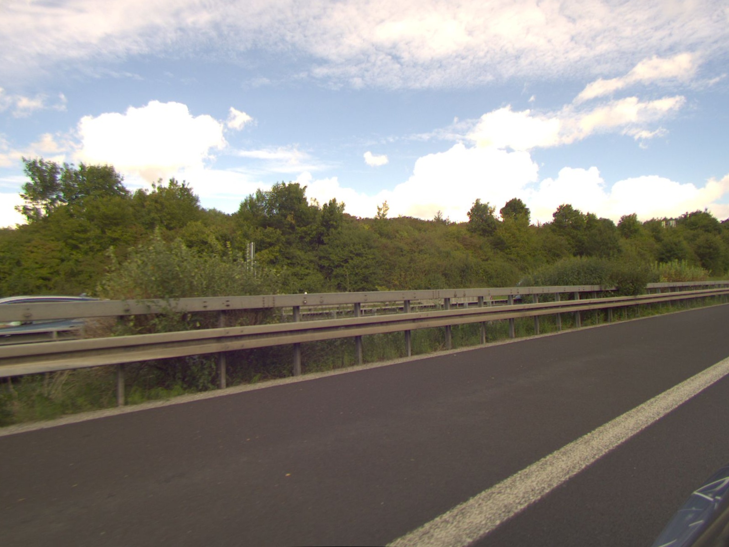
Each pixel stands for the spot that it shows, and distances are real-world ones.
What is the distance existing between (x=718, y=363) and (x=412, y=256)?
45.9 m

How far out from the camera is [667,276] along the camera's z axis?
21174 mm

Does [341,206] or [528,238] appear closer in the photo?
[341,206]

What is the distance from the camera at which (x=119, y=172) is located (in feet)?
141

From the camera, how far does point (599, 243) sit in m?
72.6

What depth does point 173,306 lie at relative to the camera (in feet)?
18.8

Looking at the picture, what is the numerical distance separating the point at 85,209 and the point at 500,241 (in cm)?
5121

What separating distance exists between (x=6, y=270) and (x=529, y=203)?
66.3 m

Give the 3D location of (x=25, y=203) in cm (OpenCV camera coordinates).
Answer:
(-2963, -582, 3817)

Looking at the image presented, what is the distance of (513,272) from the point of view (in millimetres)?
59901

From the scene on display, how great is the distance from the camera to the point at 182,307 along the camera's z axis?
588 cm

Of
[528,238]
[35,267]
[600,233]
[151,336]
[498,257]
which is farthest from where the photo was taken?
[600,233]

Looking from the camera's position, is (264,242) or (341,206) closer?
(264,242)

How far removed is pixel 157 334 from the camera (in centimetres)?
544

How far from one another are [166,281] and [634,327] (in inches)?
469

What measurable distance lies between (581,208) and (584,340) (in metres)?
75.8

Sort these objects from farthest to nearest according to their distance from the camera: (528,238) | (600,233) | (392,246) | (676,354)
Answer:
(600,233), (528,238), (392,246), (676,354)

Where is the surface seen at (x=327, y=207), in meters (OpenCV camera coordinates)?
(-4.65, -7.93, 56.19)

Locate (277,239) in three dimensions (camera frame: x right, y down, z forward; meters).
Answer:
(-8.38, -3.13, 43.21)

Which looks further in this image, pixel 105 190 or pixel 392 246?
pixel 392 246

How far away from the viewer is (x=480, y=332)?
10528 mm

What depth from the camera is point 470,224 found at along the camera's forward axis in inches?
2677

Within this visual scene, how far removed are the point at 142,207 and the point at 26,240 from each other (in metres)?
10.2
